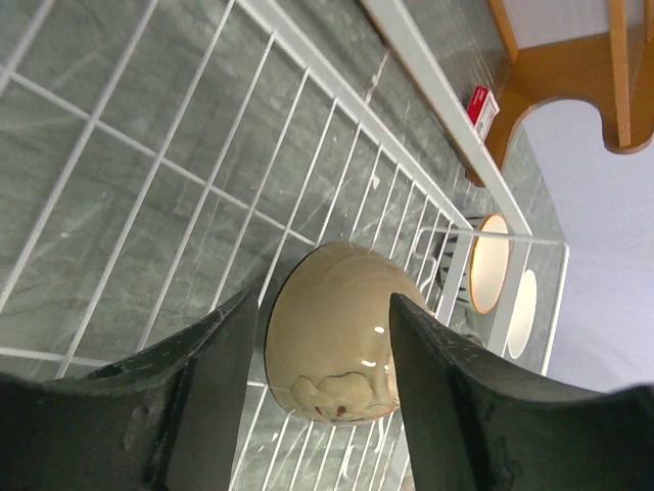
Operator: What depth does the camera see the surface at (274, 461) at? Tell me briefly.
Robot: Roughly 30.0 cm.
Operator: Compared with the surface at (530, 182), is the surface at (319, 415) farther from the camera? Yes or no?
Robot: No.
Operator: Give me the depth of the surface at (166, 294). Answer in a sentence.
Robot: I'd estimate 21.9 cm.
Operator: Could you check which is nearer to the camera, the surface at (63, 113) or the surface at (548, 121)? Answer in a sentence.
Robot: That's the surface at (63, 113).
